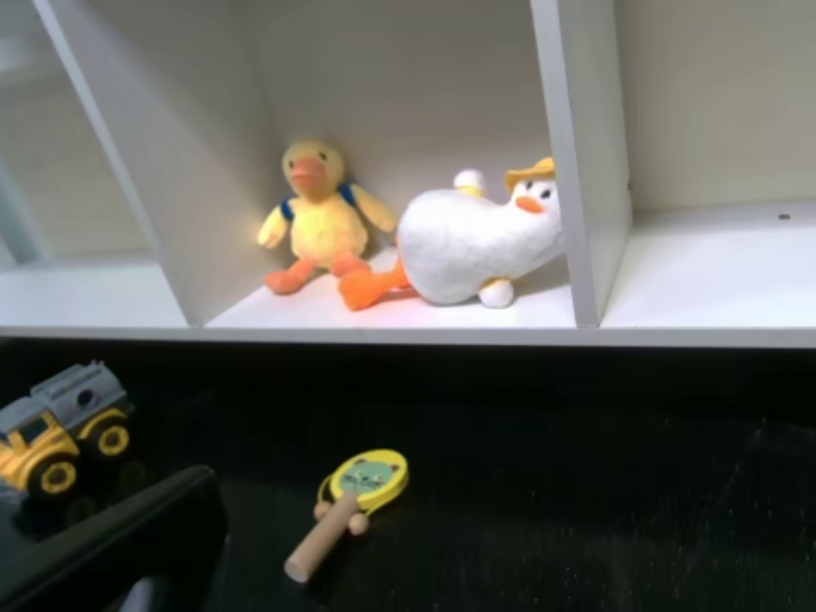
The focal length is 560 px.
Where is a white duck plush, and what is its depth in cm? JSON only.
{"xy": [476, 243], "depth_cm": 34.7}
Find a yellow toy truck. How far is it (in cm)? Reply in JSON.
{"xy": [63, 422], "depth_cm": 42.0}
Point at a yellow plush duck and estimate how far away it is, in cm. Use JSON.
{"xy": [328, 237], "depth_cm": 47.1}
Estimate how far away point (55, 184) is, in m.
0.684
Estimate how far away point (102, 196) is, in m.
0.670
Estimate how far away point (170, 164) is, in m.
0.415
